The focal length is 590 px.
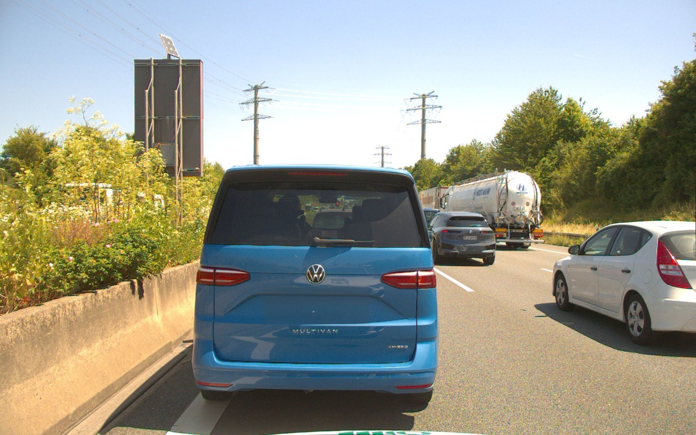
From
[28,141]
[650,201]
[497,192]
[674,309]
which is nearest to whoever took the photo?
[674,309]

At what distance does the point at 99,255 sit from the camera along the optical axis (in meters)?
5.40

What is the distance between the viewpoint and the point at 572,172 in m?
53.6

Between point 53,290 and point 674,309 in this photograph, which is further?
point 674,309

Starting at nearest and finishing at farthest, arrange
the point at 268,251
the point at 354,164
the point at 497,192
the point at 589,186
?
the point at 268,251 → the point at 354,164 → the point at 497,192 → the point at 589,186

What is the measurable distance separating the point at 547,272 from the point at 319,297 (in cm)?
1407

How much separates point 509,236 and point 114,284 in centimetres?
2529

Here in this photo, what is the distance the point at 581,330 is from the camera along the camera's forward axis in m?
8.06

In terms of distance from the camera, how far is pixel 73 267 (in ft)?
16.0

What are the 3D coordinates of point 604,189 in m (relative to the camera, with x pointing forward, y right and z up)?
(43.18, 18.50, 1.70)

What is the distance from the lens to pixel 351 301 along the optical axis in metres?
4.11

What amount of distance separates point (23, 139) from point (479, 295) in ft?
186

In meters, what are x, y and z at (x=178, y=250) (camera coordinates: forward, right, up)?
(8.04, -2.40, -0.48)

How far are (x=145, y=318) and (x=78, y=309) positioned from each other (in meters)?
1.50

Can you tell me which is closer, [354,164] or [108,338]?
[354,164]

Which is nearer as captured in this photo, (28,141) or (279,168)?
(279,168)

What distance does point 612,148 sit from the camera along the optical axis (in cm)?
4716

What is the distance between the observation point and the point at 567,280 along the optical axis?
31.8 feet

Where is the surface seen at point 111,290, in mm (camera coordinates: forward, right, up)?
(5501, -2272, -688)

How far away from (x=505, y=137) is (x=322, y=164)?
71066mm

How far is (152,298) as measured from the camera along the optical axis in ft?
21.4

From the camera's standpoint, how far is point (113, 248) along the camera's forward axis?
582 cm

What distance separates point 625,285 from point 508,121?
230 ft
